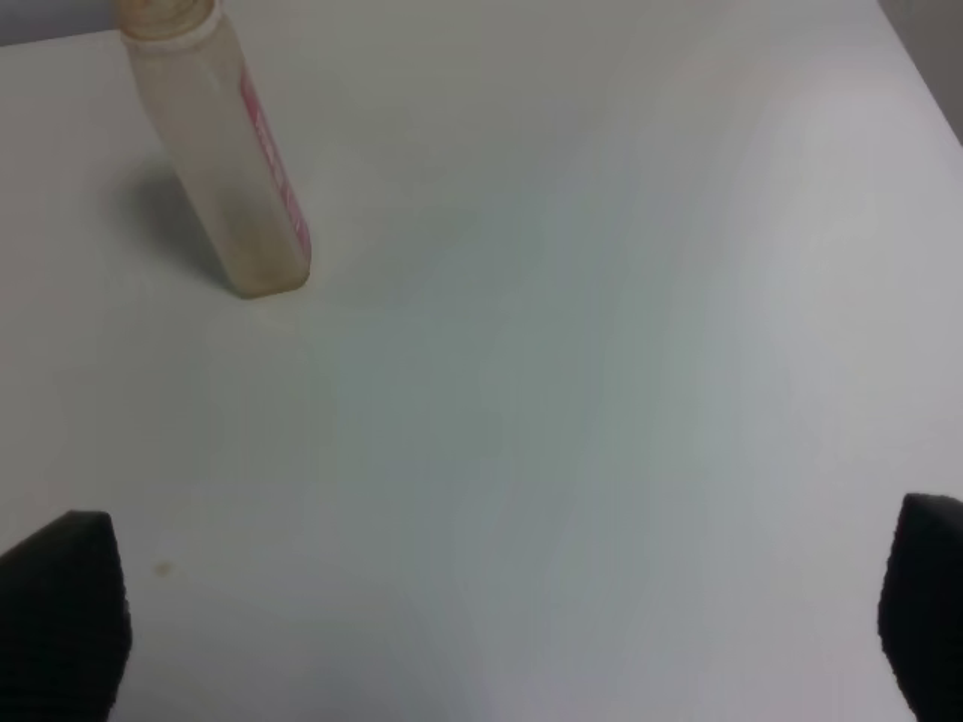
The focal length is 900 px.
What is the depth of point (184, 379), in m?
0.41
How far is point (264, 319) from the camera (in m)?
0.43
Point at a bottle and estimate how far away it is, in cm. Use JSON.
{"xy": [191, 75], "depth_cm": 33.1}
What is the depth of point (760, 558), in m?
0.34
